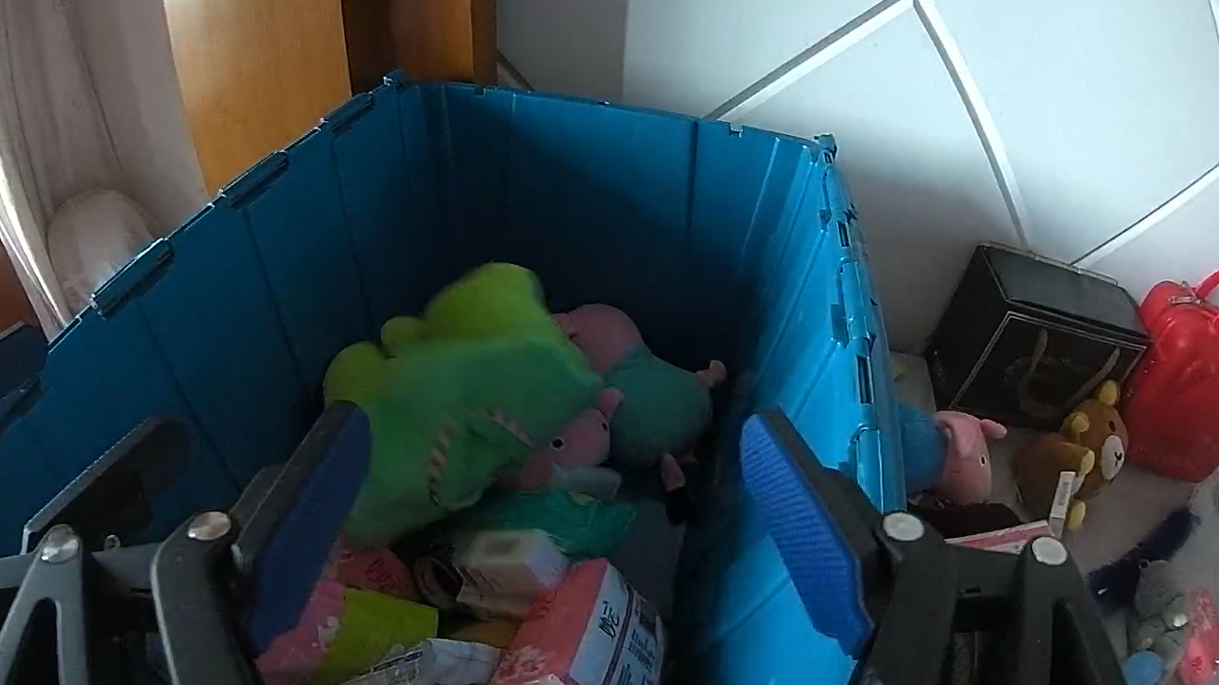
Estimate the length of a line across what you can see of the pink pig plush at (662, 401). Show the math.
Actual size ≈ 14.4 cm
Opposite edges: (627, 315), (684, 453)
Apparent size = √((684 − 627)² + (453 − 315)²) = 149 px
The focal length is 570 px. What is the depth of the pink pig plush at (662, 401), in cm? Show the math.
Depth = focal length × actual size ÷ apparent size = 570 × 14.4 ÷ 149 = 55.1 cm
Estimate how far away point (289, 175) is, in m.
0.376
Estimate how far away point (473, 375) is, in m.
0.389
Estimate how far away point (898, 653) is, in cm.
4.7
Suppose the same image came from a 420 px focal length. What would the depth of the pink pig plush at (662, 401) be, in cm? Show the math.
Depth = focal length × actual size ÷ apparent size = 420 × 14.4 ÷ 149 = 40.6 cm
